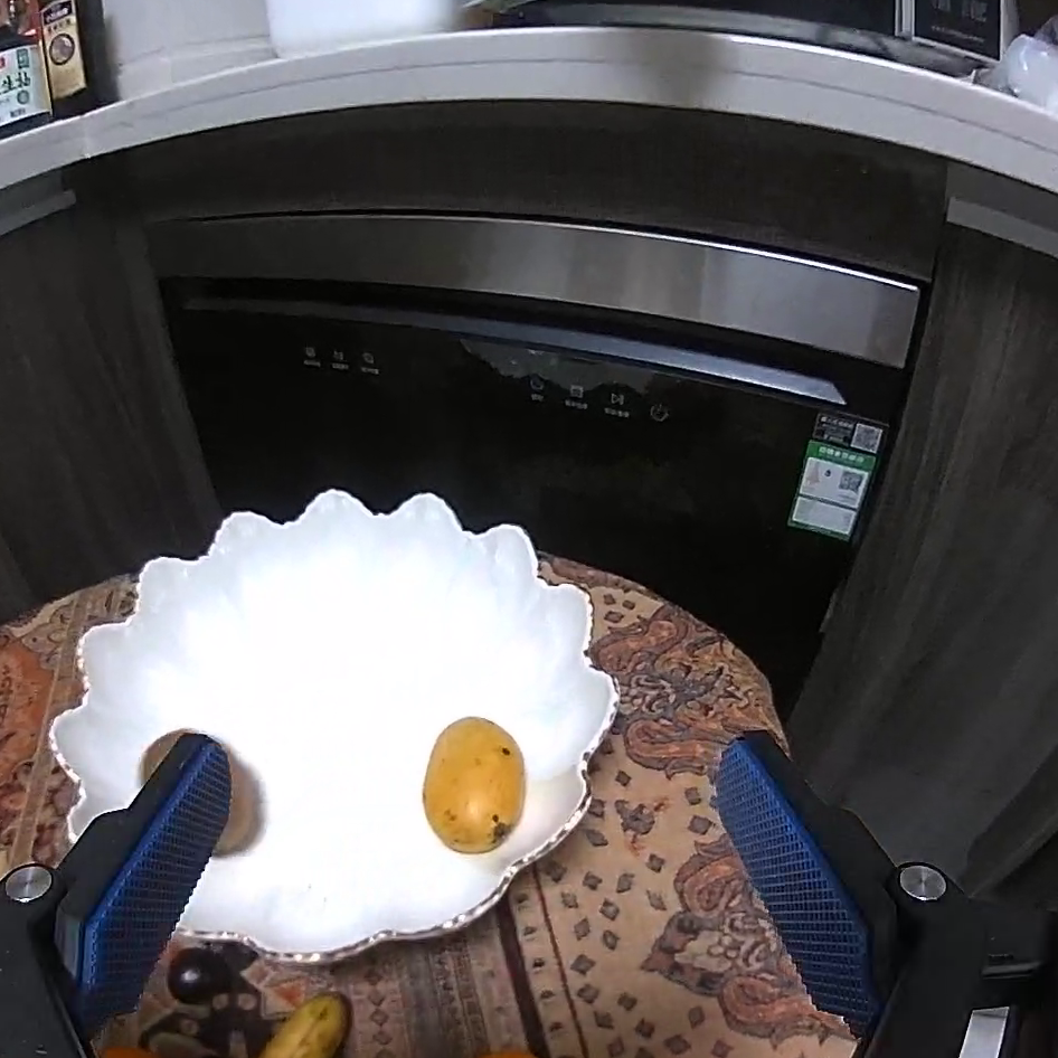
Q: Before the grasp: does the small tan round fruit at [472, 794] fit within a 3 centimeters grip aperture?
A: No.
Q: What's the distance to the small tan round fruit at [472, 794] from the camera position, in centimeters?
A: 29.8 centimeters.
